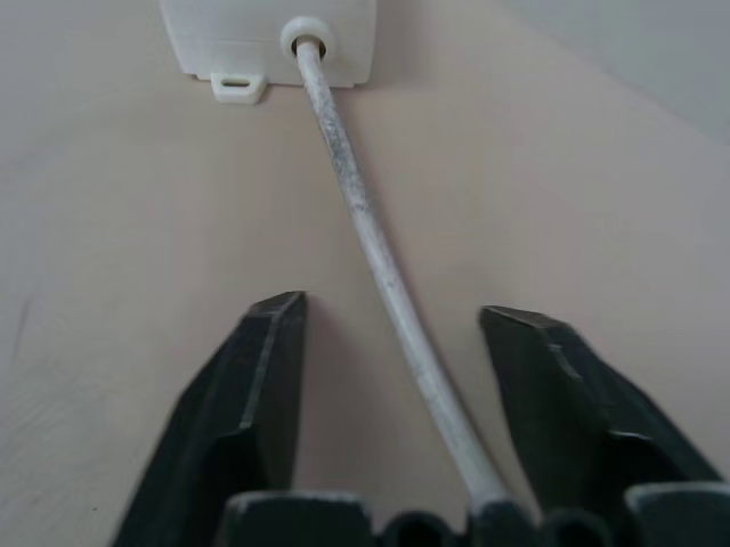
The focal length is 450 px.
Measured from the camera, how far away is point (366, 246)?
0.108 m

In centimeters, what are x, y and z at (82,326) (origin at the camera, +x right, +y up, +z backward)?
(-6.8, -1.3, -11.0)

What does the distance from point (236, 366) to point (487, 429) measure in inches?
2.16

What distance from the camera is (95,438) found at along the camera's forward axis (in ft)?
0.322

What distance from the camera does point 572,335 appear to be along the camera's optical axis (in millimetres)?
75

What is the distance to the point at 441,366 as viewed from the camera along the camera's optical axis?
98 mm

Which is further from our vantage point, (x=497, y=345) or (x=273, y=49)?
(x=273, y=49)

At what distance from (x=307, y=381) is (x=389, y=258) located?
0.034m

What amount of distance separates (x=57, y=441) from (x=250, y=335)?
59mm

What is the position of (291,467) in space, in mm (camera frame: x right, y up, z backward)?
(-11, -33, -75)

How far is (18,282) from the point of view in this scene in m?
0.113

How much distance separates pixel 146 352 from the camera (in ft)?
0.355

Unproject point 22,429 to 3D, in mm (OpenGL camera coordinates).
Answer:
(-73, -34, -97)

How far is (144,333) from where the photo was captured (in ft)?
0.362

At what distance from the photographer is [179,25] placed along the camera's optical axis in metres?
0.120

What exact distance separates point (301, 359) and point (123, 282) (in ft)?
0.180

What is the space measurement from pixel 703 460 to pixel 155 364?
0.107m

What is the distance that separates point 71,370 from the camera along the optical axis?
4.12 inches

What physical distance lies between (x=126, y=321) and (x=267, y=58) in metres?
0.083
